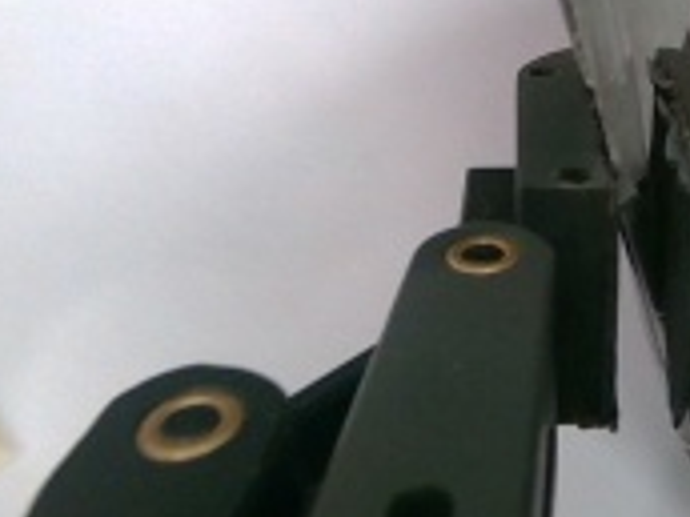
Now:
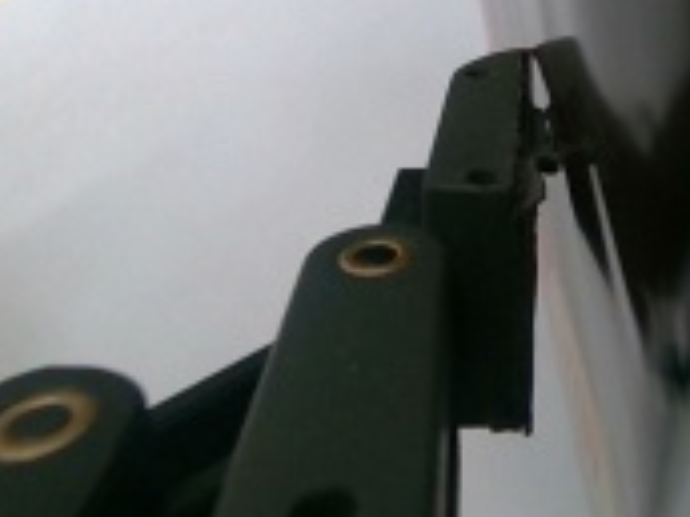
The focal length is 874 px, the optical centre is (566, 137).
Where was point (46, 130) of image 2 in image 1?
out of view
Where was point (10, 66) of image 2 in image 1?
out of view
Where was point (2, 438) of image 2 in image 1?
on the gripper
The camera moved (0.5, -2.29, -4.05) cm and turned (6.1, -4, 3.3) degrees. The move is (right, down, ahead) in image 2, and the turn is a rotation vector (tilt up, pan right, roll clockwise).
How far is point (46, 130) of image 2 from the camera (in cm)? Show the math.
Match in image 1: out of view, so can't triangulate
Depth ≈ 32.9 cm
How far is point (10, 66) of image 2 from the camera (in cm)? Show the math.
Match in image 1: out of view, so can't triangulate
Depth ≈ 35.0 cm
